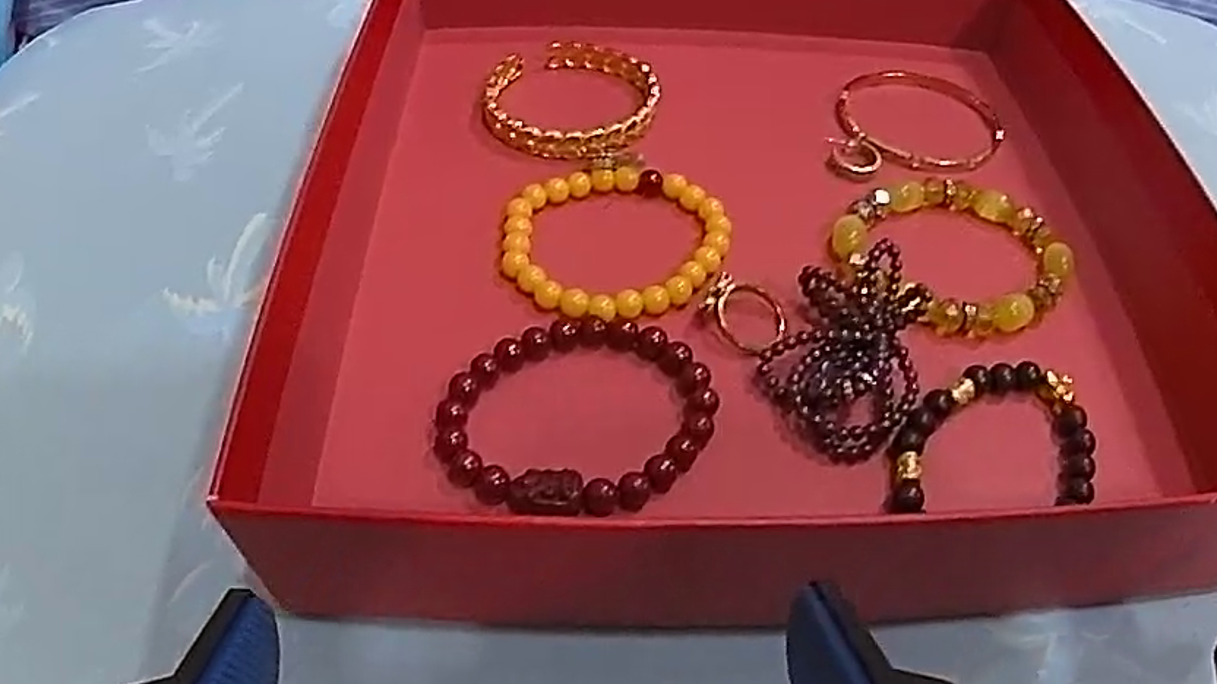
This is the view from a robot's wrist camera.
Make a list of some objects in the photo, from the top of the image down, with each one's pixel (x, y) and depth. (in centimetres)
gold bracelet: [607, 142], 27.8 cm
thin rose gold bangle: [856, 154], 27.8 cm
gold bracelet: [850, 236], 24.4 cm
yellow bead bracelet: [517, 265], 24.3 cm
black bead bracelet: [1075, 440], 19.8 cm
dark red bead bracelet: [525, 493], 19.6 cm

